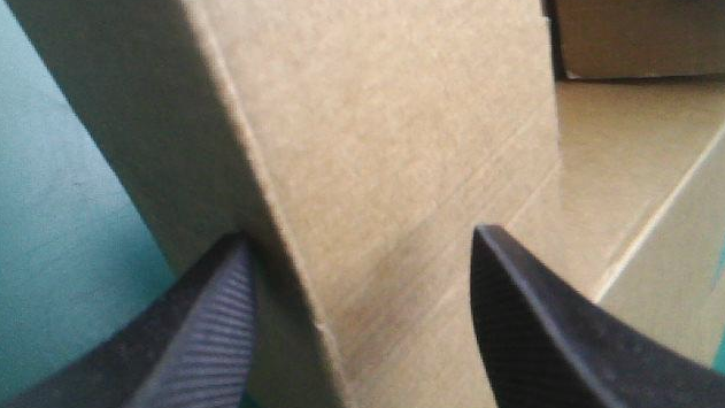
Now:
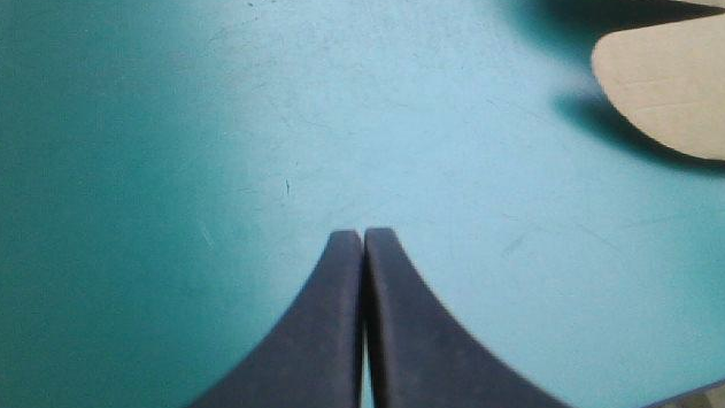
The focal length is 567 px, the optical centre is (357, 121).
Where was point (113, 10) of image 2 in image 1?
out of view
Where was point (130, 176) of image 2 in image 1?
out of view
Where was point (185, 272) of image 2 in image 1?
out of view
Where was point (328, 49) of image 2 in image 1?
out of view
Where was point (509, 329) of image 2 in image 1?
out of view
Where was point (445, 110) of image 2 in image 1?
out of view
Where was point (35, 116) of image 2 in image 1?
out of view
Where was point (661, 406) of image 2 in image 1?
out of view
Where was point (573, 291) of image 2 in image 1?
out of view
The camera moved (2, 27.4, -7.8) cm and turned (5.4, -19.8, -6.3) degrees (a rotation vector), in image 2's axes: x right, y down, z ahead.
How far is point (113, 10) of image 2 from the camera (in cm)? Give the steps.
Same point in image 1: out of view, so can't triangulate
Depth ~ 38.5 cm
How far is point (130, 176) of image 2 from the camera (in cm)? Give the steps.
Same point in image 1: out of view, so can't triangulate
Depth ~ 34.0 cm
